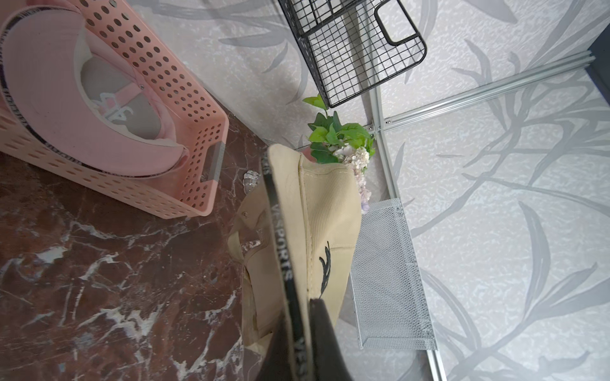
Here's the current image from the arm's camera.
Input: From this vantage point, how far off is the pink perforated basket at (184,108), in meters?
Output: Approx. 0.407 m.
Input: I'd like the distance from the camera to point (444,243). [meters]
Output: Approx. 0.630 m.
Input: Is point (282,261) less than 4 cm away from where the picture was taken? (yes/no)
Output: No.
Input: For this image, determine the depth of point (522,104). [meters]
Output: Approx. 0.651 m.
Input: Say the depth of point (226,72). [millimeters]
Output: Approx. 526 mm.
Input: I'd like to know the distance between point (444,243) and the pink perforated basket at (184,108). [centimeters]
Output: Approx. 74.0 cm.
